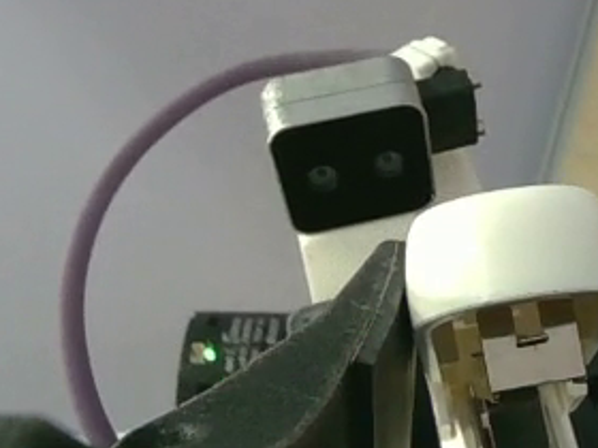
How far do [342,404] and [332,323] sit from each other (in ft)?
0.071

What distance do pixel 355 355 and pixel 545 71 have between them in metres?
0.830

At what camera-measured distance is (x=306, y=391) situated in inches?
3.41

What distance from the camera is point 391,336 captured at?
108 millimetres

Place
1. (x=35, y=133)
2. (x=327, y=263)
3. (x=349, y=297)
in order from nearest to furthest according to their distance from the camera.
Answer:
1. (x=349, y=297)
2. (x=327, y=263)
3. (x=35, y=133)

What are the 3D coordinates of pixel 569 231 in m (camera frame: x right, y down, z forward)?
(0.036, 0.001, 0.120)

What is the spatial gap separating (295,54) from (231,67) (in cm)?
5.5

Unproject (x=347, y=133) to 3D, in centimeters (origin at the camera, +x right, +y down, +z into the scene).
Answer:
(1.3, -2.4, 24.6)

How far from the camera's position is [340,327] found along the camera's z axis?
0.105 meters

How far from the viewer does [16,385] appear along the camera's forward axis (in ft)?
2.656

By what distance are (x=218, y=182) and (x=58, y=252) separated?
5.28 inches

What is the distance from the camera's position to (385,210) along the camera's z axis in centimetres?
26.1

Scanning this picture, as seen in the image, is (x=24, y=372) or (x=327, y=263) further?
(x=24, y=372)

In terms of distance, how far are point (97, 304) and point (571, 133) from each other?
0.420m

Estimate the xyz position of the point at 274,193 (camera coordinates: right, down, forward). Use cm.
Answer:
(-1.7, -2.8, 83.4)

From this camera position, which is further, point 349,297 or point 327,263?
point 327,263

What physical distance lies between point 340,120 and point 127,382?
620 millimetres

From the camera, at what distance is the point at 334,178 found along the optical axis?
0.833 feet

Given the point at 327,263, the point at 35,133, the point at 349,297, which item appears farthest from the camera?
the point at 35,133

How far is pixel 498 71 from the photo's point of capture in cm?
86.5

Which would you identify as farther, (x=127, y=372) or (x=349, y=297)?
(x=127, y=372)

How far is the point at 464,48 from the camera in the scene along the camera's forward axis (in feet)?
2.802

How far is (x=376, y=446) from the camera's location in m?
0.098
